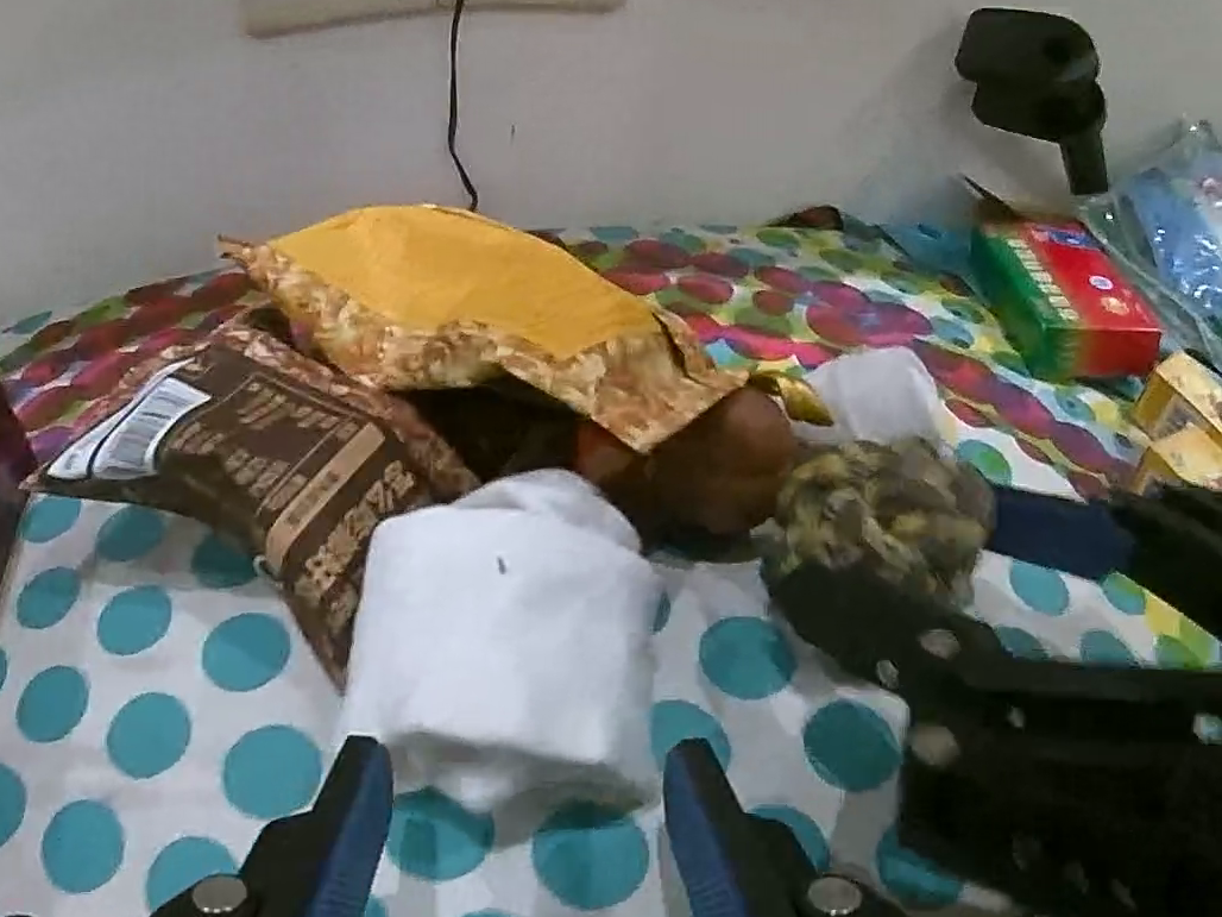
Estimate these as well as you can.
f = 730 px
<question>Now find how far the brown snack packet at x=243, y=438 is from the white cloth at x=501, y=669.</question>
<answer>8 centimeters.</answer>
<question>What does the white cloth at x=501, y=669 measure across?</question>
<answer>6 centimeters.</answer>
